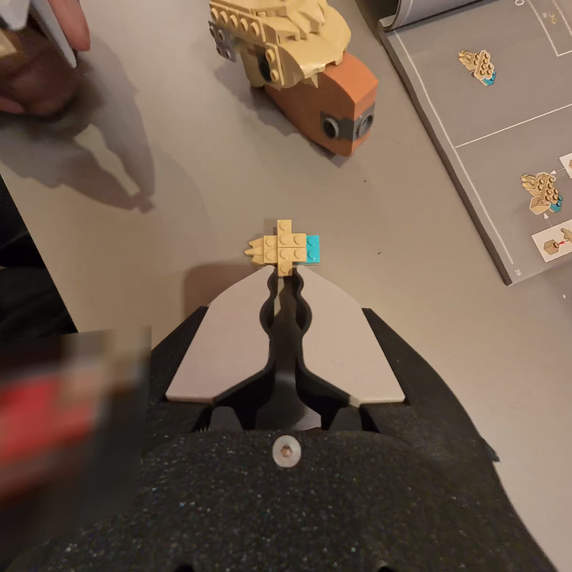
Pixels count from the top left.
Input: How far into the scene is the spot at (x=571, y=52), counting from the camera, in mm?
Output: Approx. 166 mm
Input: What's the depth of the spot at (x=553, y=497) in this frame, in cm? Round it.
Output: Approx. 14 cm
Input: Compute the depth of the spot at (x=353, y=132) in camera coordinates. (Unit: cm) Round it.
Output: Approx. 13 cm
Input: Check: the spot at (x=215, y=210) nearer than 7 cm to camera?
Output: No
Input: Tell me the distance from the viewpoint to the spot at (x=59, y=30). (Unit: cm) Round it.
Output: Approx. 9 cm
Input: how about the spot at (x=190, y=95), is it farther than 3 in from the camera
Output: Yes
